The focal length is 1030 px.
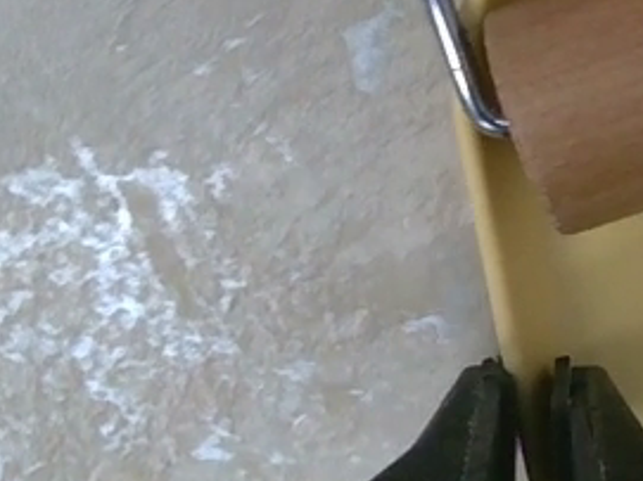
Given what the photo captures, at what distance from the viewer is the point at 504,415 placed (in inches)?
4.51

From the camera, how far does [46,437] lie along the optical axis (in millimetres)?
180

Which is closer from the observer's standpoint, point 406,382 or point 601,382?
point 601,382

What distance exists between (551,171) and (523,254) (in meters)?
0.026

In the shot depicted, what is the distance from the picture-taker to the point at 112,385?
17.4 cm

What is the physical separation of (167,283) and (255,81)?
0.035 m

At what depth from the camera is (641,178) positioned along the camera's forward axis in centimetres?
11.7

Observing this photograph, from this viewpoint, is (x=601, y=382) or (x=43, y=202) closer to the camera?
(x=601, y=382)

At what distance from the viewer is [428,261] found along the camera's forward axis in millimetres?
154

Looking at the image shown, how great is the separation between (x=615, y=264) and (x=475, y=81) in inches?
1.37

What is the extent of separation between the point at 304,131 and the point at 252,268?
23mm

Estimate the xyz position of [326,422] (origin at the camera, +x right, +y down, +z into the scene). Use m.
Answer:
(0.002, 0.028, 0.166)

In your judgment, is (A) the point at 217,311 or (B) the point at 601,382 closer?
(B) the point at 601,382

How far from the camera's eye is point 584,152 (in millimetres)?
116

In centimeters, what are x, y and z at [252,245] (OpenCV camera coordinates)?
(-0.9, 0.1, 16.0)

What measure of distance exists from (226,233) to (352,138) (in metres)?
0.025

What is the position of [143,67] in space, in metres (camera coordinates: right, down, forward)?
(-0.025, -0.025, 0.157)

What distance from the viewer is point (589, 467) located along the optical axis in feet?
0.313

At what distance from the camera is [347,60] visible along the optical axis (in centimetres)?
14.8

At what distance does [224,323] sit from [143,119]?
0.108ft

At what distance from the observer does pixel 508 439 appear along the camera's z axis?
4.11 inches
